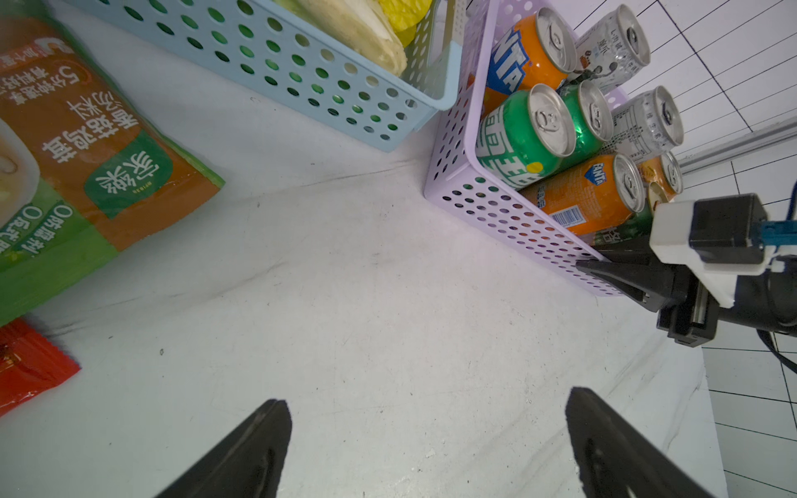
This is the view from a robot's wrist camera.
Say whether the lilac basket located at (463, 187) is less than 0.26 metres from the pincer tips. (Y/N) Y
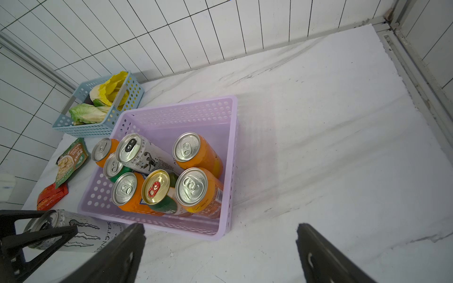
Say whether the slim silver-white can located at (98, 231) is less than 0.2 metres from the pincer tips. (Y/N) N
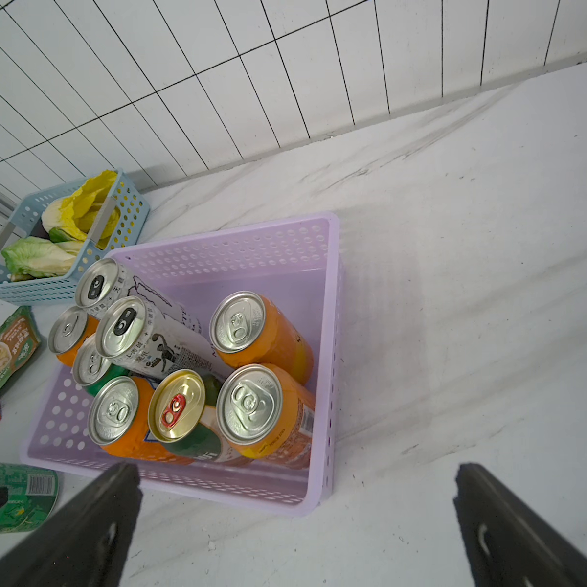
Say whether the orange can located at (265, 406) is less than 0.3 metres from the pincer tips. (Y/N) Y
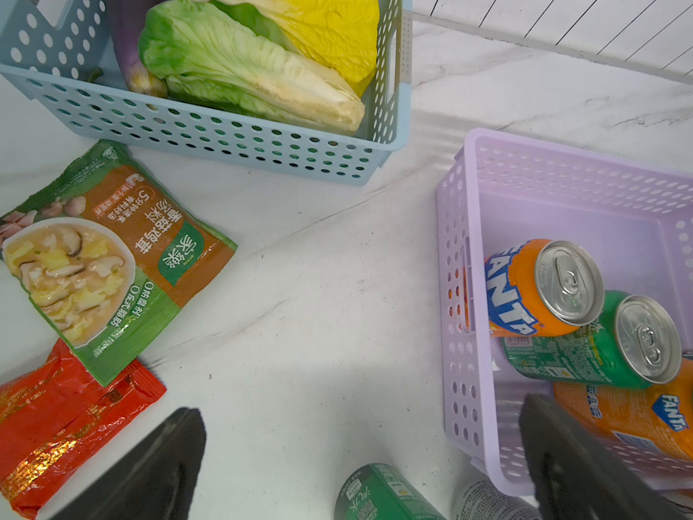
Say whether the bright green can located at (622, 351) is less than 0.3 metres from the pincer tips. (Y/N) Y
